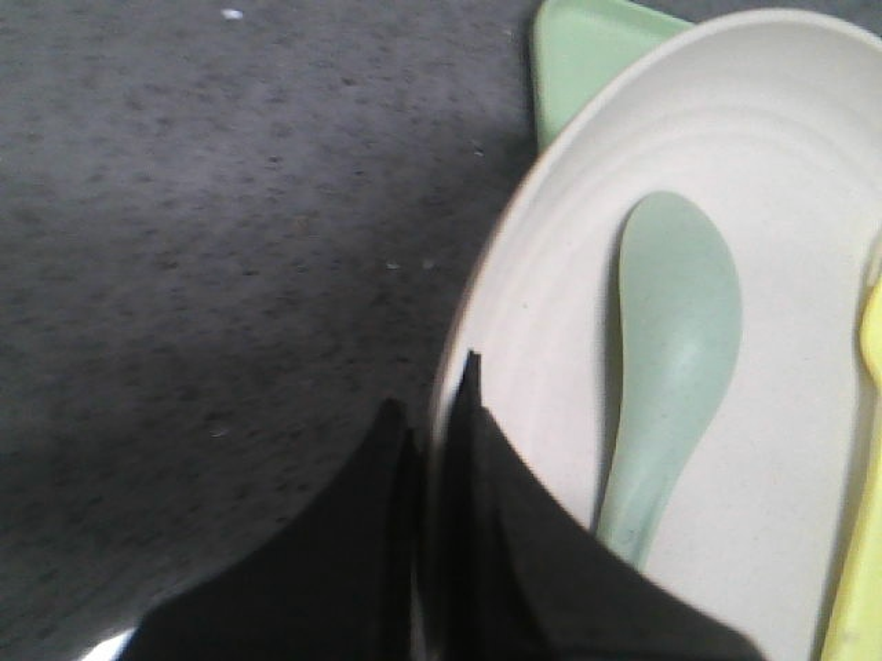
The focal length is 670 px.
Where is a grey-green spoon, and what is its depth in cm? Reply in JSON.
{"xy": [678, 278], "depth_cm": 18.2}
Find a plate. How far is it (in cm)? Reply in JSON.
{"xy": [749, 116], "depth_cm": 18.3}
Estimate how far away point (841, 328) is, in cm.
21.6
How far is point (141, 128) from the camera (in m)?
0.23
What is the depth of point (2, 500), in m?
0.18
